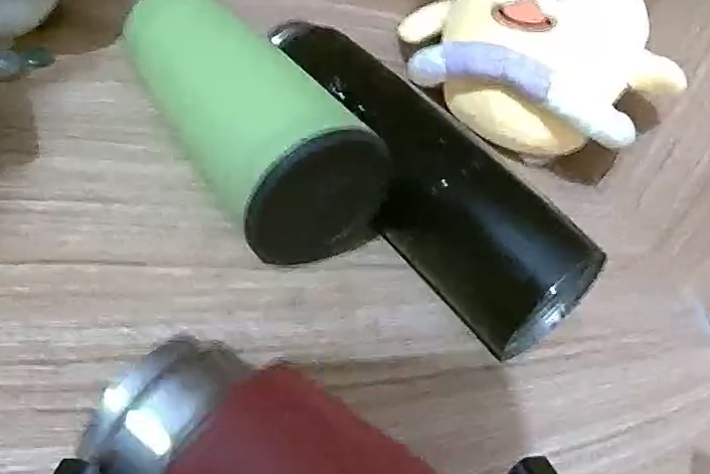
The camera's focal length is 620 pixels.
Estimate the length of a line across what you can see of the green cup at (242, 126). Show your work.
Real size ≈ 6.1 cm
Endpoints: (192, 165), (310, 76)
Size in the image = √((310 - 192)² + (165 - 76)²) = 148 px
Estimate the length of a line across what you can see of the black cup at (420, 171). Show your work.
Real size ≈ 5.9 cm
Endpoints: (373, 221), (461, 129)
Size in the image = √((461 - 373)² + (221 - 129)²) = 127 px
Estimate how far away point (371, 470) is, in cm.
12.0
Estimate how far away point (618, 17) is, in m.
0.363
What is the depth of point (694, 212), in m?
0.399
